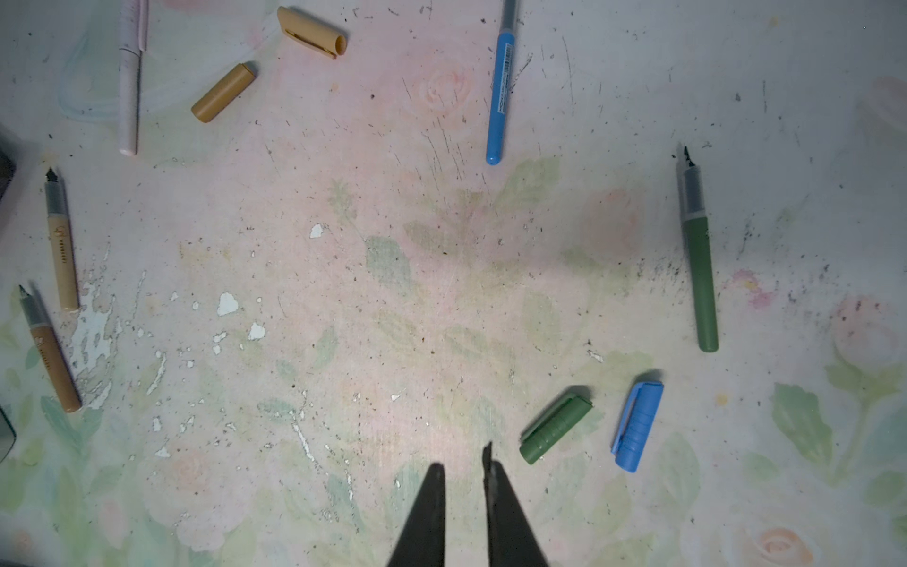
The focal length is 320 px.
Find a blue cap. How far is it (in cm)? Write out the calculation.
Location: (640, 408)
Edges: (621, 467), (649, 381)
Size in pixels = sqrt((649 - 621)^2 + (467 - 381)^2) = 90 px
Real size ≈ 5.6 cm
Distance = focal length * real size / size in pixels = 320 * 5.6 / 90 = 19.9 cm
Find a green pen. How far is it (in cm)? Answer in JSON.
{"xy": [691, 187], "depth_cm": 20.3}
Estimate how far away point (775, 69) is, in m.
0.200
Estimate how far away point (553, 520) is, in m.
0.229
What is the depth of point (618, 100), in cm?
21.6
